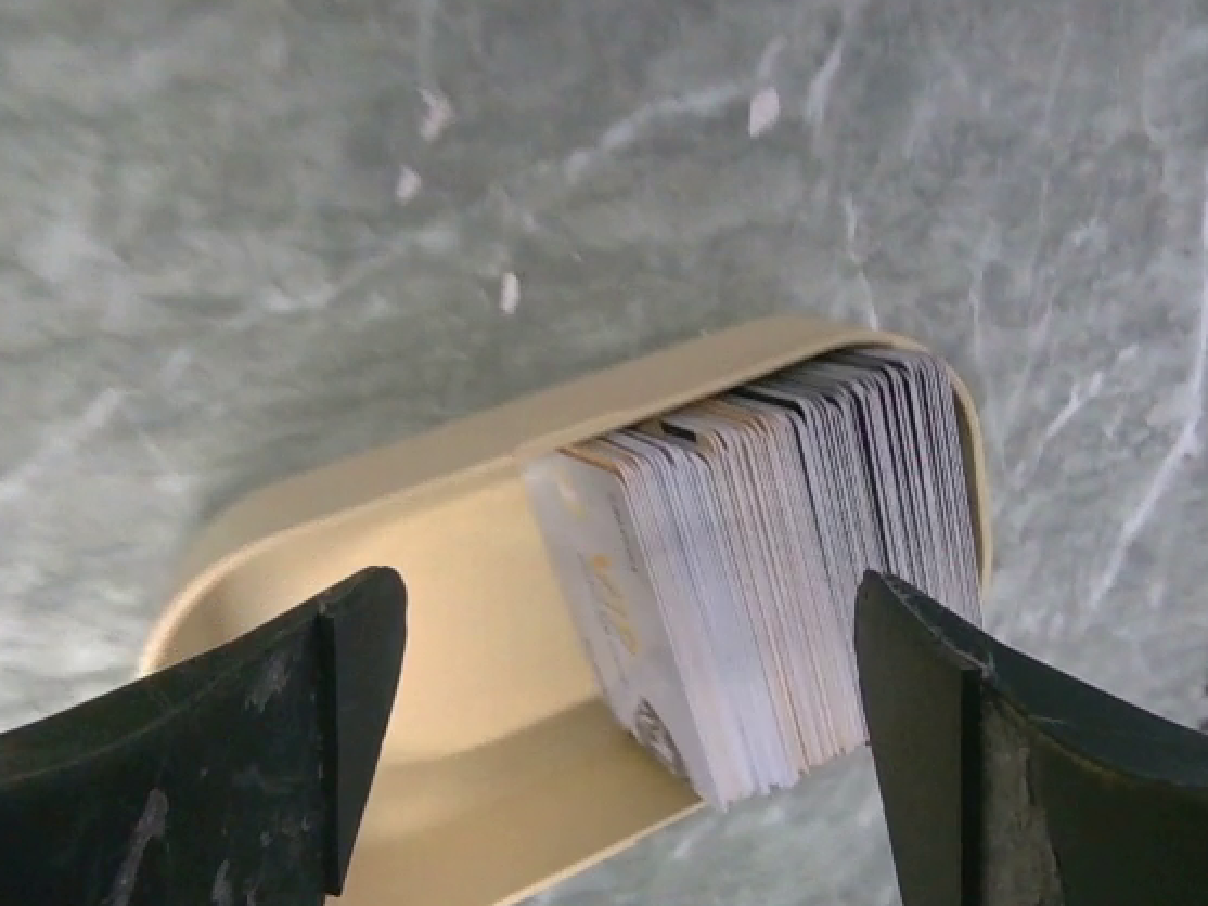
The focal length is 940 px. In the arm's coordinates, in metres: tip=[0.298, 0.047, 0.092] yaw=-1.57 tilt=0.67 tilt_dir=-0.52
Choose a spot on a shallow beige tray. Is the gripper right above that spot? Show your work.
Shallow beige tray: pixel (515, 792)
Where the gripper would land: (524, 472)
Offset right in the image ~ -0.006 m
Offset up in the image ~ -0.083 m
Image right, in the arm's axes = (cos(yaw), sin(yaw)) = (cos(-1.57), sin(-1.57)) = (0.001, -1.000)
Image up, in the arm's axes = (-sin(yaw), cos(yaw)) = (1.000, 0.001)
Move = offset right * image right + offset up * image up = -0.006 * (0.001, -1.000) + (-0.083) * (1.000, 0.001) = (-0.083, 0.006) m
Goal = tip + move = (0.298, 0.047) + (-0.083, 0.006) = (0.215, 0.053) m
Length of the move = sqrt((-0.083)**2 + 0.006**2) = 0.083 m
Lined up (within 0.02 m)? 0.083 >= 0.02, so no
